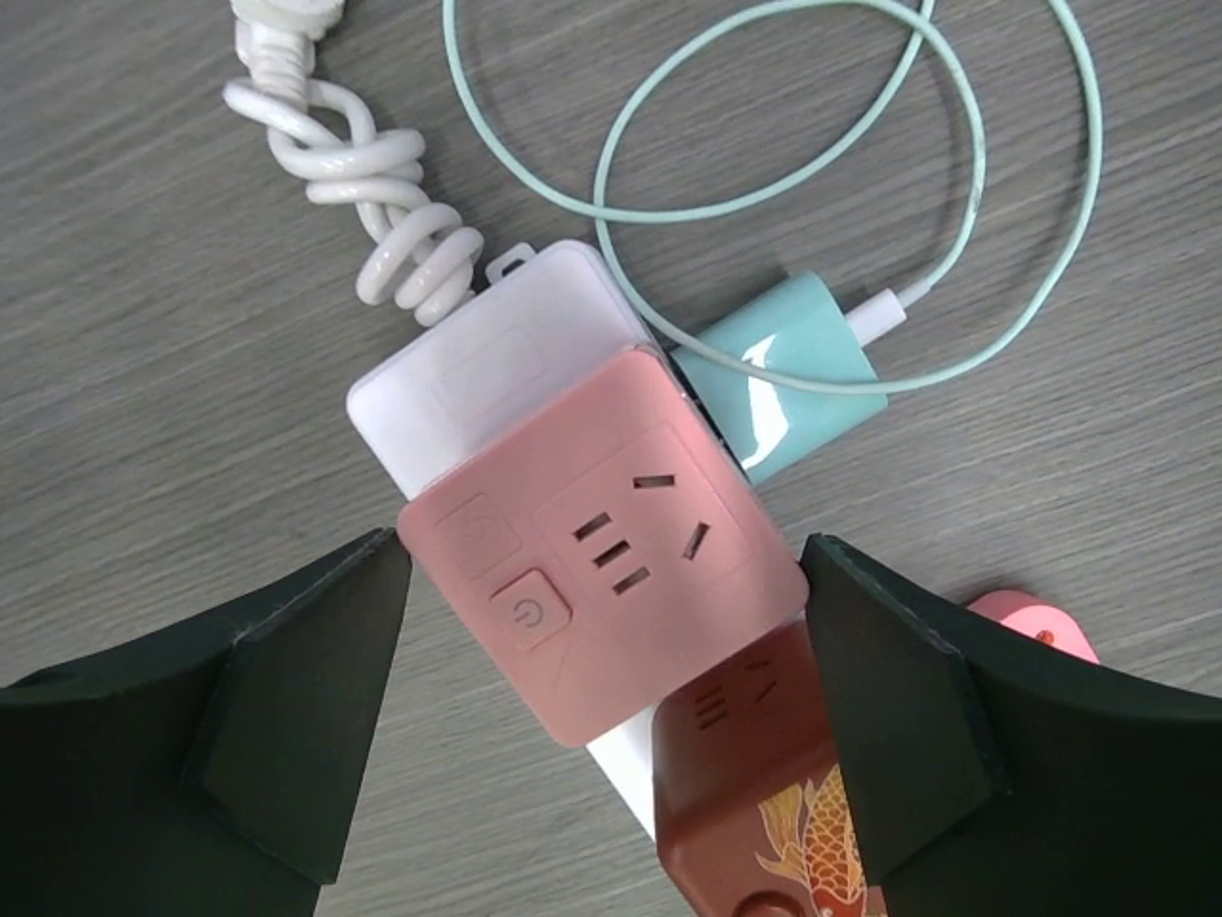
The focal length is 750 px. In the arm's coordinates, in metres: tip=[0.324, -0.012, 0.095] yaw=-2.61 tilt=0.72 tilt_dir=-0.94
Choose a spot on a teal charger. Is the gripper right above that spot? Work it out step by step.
Teal charger: at (791, 329)
Where the gripper would land: (599, 547)
Offset right in the image ≈ 0.043 m
Offset up in the image ≈ 0.044 m
Image right, in the arm's axes = (cos(yaw), sin(yaw)) = (cos(-2.61), sin(-2.61)) = (-0.862, -0.507)
Image up, in the arm's axes = (-sin(yaw), cos(yaw)) = (0.507, -0.862)
Move = offset right × image right + offset up × image up = 0.043 × (-0.862, -0.507) + 0.044 × (0.507, -0.862) = (-0.015, -0.060) m
New position = tip + move = (0.324, -0.012) + (-0.015, -0.060) = (0.309, -0.072) m
Length of the move = √((-0.015)² + (-0.060)²) = 0.062 m
Lined up (within 0.02 m)? 0.062 ≥ 0.02, so no
